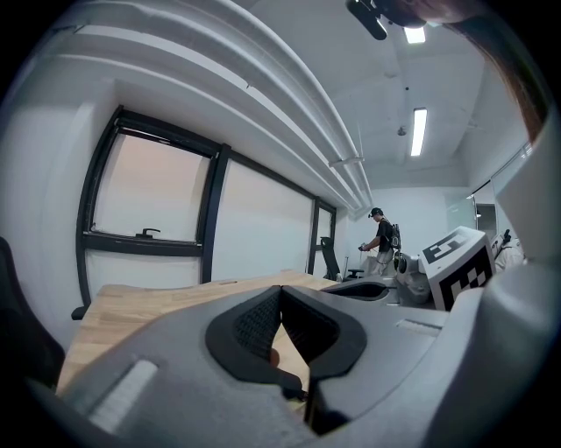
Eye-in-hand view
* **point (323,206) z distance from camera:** 2.52 metres
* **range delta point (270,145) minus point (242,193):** -0.17 metres
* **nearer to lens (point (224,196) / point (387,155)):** point (224,196)
